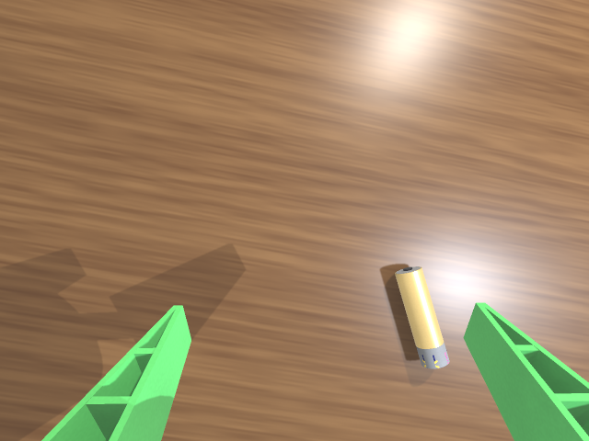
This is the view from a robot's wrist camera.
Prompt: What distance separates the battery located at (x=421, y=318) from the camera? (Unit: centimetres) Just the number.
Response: 21.1

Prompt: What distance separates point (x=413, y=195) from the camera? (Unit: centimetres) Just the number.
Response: 23.5

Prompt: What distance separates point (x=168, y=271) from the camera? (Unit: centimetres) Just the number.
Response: 21.7

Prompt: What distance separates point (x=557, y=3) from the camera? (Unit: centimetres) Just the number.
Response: 25.6

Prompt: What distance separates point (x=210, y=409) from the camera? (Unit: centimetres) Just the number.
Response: 21.3

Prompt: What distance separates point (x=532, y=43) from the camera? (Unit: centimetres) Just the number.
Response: 25.2

